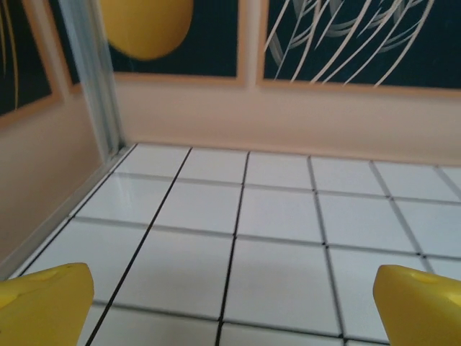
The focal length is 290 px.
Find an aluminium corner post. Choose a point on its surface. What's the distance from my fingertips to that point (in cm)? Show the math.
Where the fingertips would meet: at (233, 278), depth ≈ 9.4 cm
Aluminium corner post: at (94, 79), depth ≈ 46.9 cm
Forward = object depth - fingertip depth = 46.9 - 9.4 = 37.5 cm
Right of the fingertips ≈ -22.6 cm
Down from the fingertips ≈ -19.2 cm
Straight-line distance = √(forward² + right² + down²) = √(37.5² + (-22.6)² + (-19.2)²) = 47.8 cm
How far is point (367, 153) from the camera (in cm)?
49.3
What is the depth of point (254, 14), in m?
0.41
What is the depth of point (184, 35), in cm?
44.2
